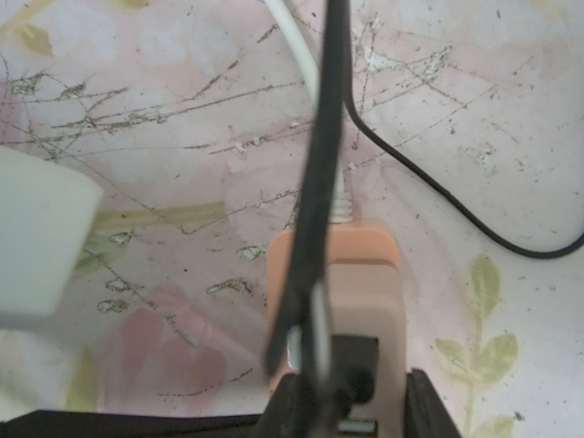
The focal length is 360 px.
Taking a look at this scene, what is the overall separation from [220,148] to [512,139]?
0.428 feet

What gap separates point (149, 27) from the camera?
17.4 centimetres

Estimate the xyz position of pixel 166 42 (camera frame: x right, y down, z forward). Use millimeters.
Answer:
(-57, -77, 172)

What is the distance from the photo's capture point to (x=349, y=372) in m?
0.080

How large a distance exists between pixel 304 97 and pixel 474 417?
15.2 centimetres

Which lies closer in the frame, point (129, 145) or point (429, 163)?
point (429, 163)

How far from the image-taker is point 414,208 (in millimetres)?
151

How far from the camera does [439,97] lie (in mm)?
145

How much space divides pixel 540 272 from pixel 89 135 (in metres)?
0.214

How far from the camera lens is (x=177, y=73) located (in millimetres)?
172

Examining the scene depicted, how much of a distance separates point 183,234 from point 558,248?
16.8 cm

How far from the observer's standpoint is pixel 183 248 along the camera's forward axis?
0.177 meters

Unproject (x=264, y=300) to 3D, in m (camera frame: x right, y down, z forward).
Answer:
(-0.011, 0.034, 0.170)

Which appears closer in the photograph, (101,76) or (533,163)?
(533,163)

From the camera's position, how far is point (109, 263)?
7.34 inches

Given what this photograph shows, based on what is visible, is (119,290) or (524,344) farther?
(119,290)

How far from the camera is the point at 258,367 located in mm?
173

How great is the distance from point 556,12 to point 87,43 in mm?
214

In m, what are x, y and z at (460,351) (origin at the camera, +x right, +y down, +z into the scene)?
(0.074, 0.054, 0.151)

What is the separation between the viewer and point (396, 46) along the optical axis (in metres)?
0.148
